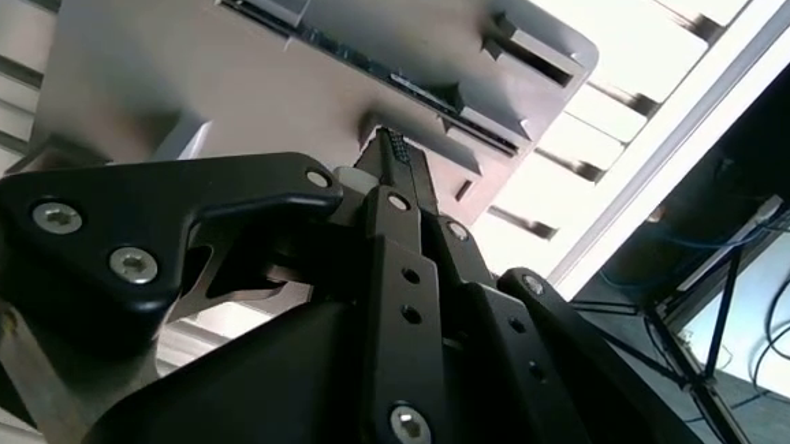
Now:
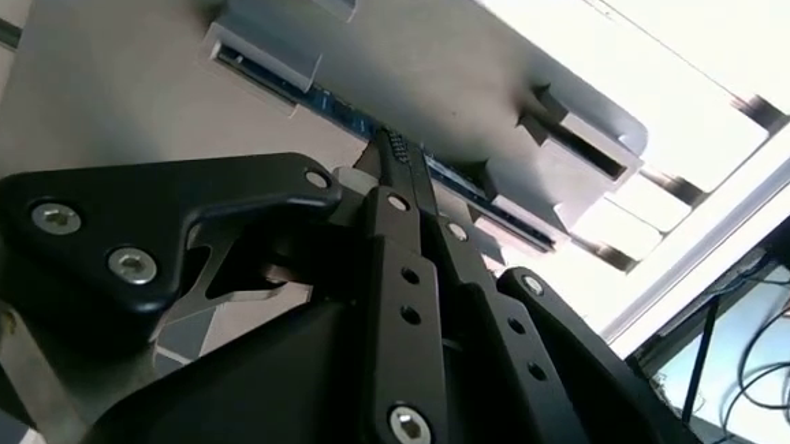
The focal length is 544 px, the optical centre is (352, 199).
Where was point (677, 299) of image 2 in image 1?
[644, 206]
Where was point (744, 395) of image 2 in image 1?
[772, 349]
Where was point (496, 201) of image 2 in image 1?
[464, 112]
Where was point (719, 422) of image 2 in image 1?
[749, 378]
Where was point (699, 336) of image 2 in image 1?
[722, 290]
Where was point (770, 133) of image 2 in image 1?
[709, 44]
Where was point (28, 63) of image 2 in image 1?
[68, 28]
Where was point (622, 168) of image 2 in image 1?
[569, 77]
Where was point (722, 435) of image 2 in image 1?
[753, 391]
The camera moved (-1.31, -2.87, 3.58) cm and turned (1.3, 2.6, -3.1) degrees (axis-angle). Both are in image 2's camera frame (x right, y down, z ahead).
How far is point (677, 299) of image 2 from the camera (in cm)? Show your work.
Match in image 1: (644, 206)
Lens distortion: small
Corrected for the turn = (644, 206) rotated by (-1.3, -2.6, 3.1) degrees = (612, 233)
Parallax in y = 233 − 299 = -66 px
Pixels from centre = 233 − 199 = 34 px
Depth = (focal length × move down − pixels from centre × move ahead) / parallax = (544 × (-2.87) − 34 × 3.58) / (-66) = (-1561.28 − 121.72) / (-66) = -1683 / (-66) = 25.5 cm
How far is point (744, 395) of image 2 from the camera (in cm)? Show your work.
Match in image 1: (772, 349)
Lens distortion: small
Corrected for the turn = (772, 349) rotated by (-1.3, -2.6, 3.1) degrees = (728, 379)
Parallax in x = 728 − 744 = -16 px
Pixels from centre = 728 − 352 = 376 px
Depth = (focal length × move right − pixels from centre × move ahead) / parallax = (544 × (-1.31) − 376 × 3.58) / (-16) = (-712.64 − 1346.08) / (-16) = -2058.72 / (-16) = 128.7 cm
